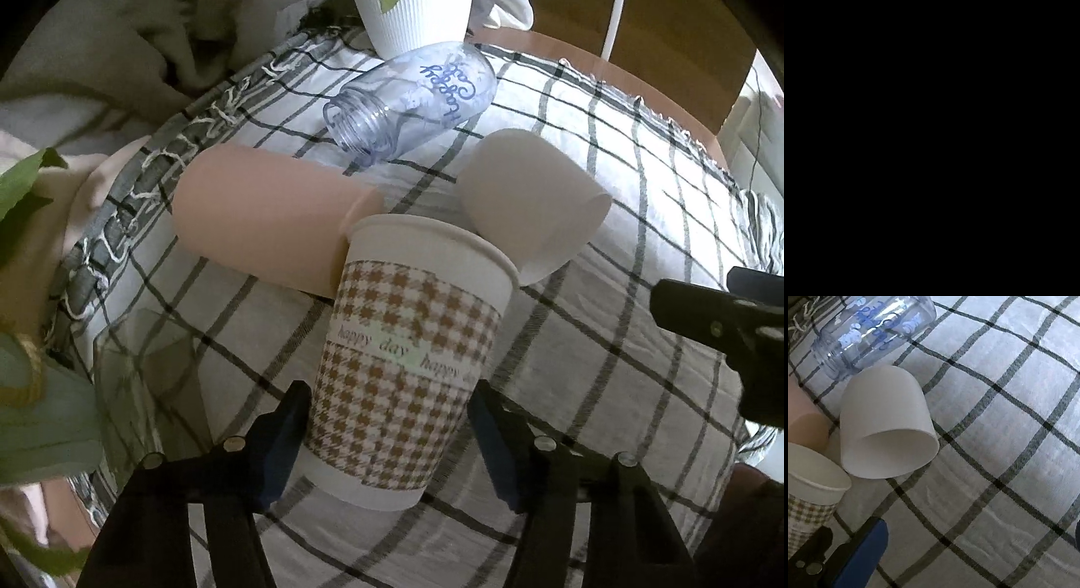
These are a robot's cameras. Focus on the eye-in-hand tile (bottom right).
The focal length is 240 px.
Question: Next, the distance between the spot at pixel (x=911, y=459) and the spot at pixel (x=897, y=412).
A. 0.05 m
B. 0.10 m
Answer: A

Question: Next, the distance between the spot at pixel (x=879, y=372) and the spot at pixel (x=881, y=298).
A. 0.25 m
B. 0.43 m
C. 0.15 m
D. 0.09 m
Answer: D

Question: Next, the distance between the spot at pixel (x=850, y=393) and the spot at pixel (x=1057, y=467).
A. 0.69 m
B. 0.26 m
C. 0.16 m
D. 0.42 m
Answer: C

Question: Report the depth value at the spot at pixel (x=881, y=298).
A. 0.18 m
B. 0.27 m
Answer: A

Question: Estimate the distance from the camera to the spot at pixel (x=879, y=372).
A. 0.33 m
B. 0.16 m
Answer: B

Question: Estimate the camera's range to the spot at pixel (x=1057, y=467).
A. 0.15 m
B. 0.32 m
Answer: A

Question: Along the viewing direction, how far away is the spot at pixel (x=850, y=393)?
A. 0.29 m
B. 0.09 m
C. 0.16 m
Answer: C

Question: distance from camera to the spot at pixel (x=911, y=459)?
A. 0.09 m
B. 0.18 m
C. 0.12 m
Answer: B

